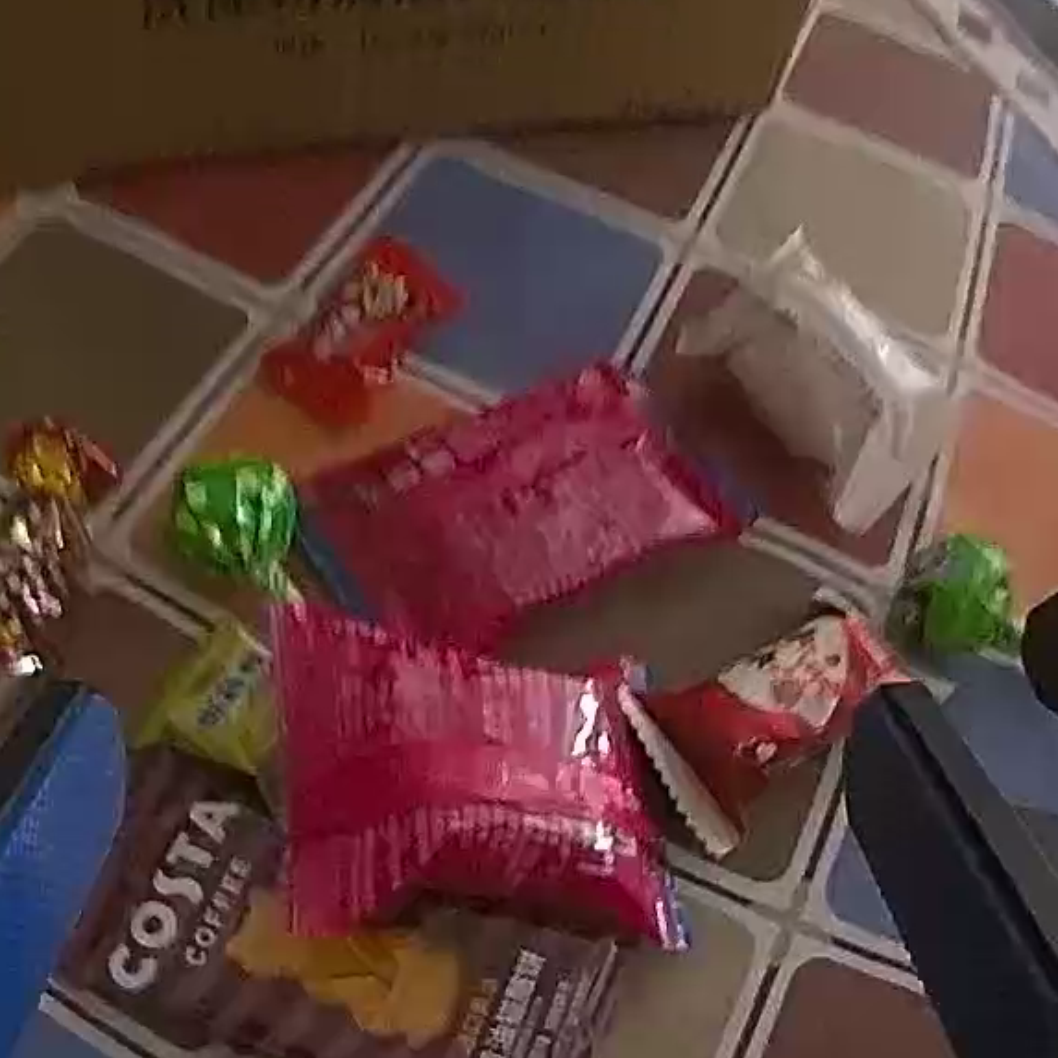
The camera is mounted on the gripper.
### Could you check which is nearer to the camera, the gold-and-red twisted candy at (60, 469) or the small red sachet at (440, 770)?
The small red sachet, I think.

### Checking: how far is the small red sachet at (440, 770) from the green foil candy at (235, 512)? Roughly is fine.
Roughly 7 cm.

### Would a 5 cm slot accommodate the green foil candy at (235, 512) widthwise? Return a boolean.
true

